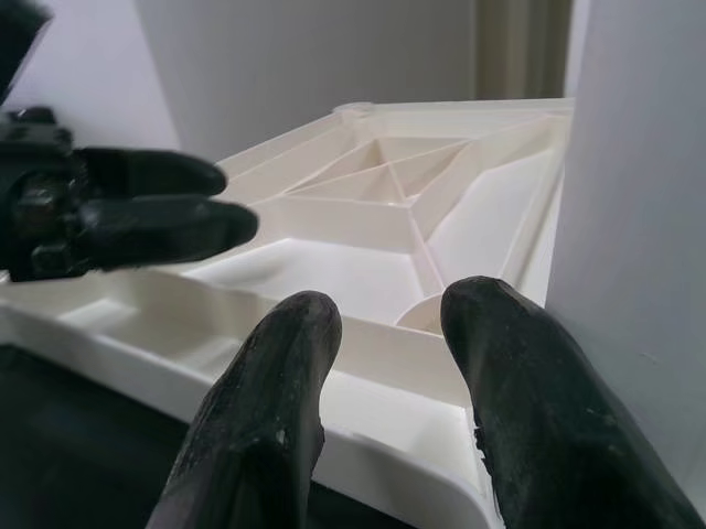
> From this vantage point, how far off is the spot at pixel <63, 263>? (in meters) Answer in JSON.
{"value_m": 0.15}
> Which has the larger depth value, the spot at pixel <14, 367> or the spot at pixel <502, 474>? Answer in JSON.
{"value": "spot at pixel <14, 367>"}
> What distance is the spot at pixel <595, 316> from the camera at? (in meters) Answer in JSON.
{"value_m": 0.08}
> What is the distance between the camera and the upright leg at <641, 220>? (in meters) Answer in JSON.
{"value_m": 0.07}
> From where this photo was taken, how far away is the spot at pixel <608, 238>? (in meters) Answer in JSON.
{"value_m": 0.07}
